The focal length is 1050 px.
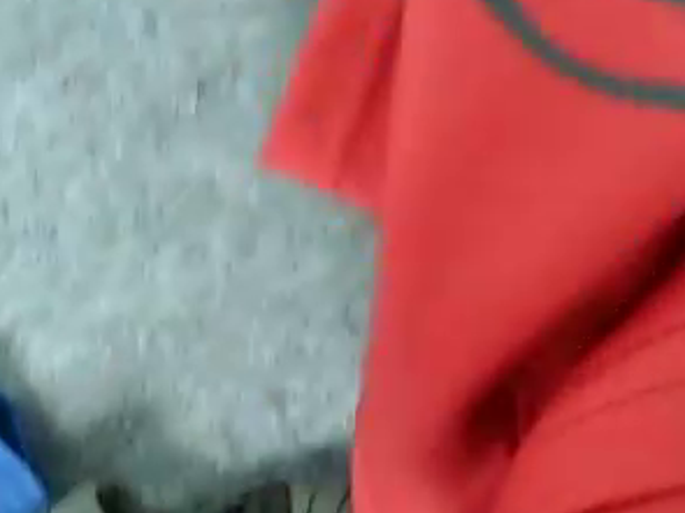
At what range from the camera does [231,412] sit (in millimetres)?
230

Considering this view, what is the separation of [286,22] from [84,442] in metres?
0.103

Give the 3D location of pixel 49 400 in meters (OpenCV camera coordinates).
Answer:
(-0.067, 0.033, 0.237)

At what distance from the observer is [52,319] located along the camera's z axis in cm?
23.8

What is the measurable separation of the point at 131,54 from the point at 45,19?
0.070 ft

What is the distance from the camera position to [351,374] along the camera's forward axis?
0.738 ft

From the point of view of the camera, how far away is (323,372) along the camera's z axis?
0.742 ft

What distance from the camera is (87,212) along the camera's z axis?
236 mm

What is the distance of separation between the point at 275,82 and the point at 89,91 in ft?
0.138

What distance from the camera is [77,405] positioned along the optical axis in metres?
0.236

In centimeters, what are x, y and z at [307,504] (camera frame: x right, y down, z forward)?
(-0.7, 5.0, 20.9)

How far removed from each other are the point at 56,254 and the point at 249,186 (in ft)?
0.155

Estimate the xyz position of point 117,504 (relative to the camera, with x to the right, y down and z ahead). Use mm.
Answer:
(-45, 50, 208)

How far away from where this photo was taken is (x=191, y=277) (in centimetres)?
23.2

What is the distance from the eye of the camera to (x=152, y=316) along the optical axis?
0.233 metres

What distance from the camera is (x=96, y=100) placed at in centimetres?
23.6
